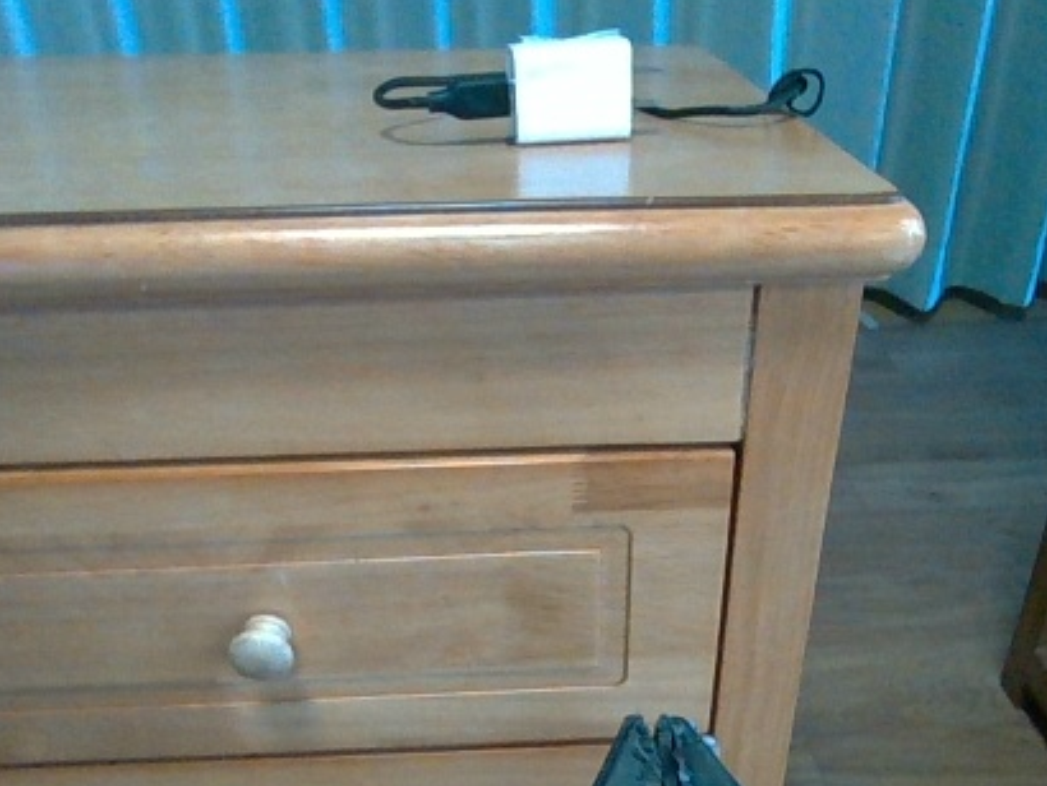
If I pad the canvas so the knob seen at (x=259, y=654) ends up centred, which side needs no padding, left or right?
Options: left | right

right

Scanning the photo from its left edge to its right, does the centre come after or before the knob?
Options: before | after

after

